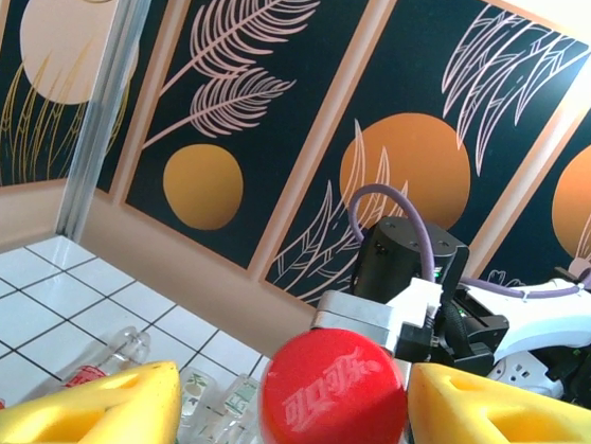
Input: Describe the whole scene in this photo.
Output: A robot's yellow gripper fingers reach over a white tiled surface where several clear bottles lie, with a round red object between the fingers. Another robot arm with a purple cable stands on the right. Behind them is a wall decorated with dark panels showing leaf outlines and round shapes.
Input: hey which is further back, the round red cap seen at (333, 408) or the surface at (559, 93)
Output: surface at (559, 93)
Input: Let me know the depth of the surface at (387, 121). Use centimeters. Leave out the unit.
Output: 74.3
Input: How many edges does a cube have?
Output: Twelve edges
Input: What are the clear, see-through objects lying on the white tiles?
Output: They are clear bottles.
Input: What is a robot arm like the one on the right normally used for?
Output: It is normally used for picking up, moving and handling objects automatically.
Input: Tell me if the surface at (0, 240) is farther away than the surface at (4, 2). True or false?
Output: true
